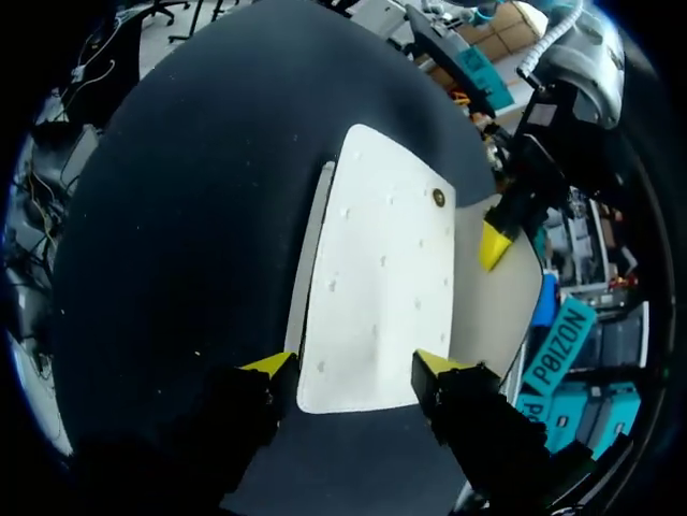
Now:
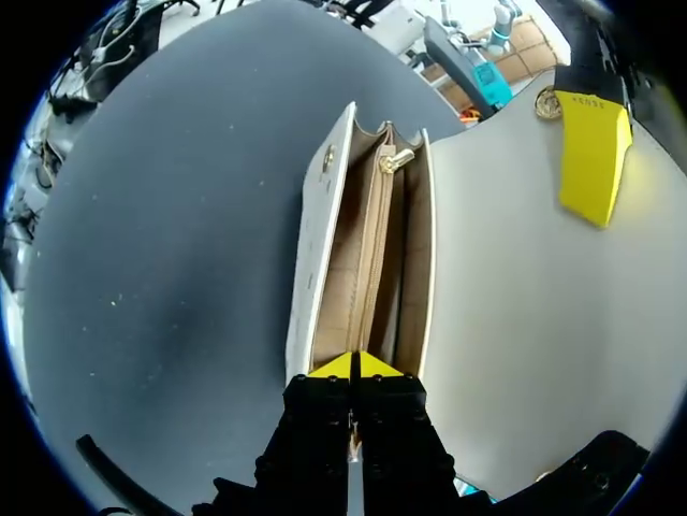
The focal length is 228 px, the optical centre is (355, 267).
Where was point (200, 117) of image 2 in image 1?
[257, 127]
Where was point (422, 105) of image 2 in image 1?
[435, 105]
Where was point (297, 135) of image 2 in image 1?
hidden
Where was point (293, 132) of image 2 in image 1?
hidden
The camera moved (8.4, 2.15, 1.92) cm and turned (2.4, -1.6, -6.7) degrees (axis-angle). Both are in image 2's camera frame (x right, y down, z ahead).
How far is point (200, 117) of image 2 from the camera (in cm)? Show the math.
In image 1: (257, 127)
Lens distortion: too large to triangulate
Estimated depth: about 14.5 cm
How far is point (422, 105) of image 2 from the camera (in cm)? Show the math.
In image 1: (435, 105)
Lens distortion: too large to triangulate
Estimated depth: about 37.0 cm
